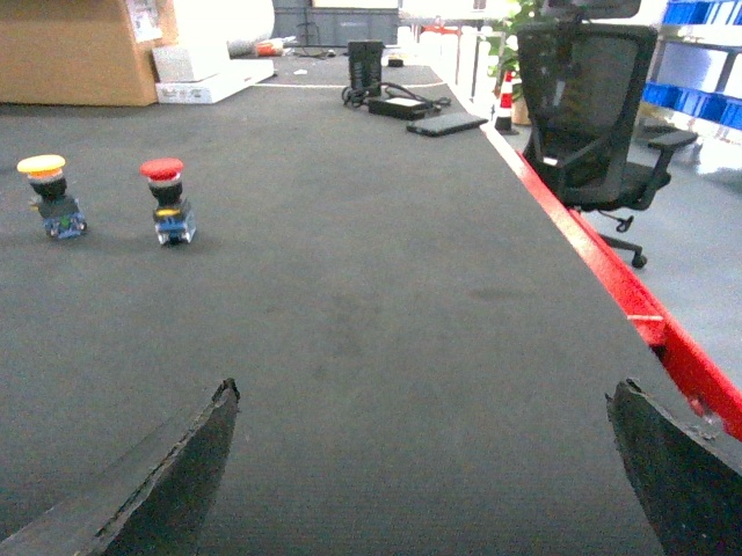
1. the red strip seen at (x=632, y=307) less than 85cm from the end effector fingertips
Yes.
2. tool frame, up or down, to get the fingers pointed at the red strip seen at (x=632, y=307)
Down.
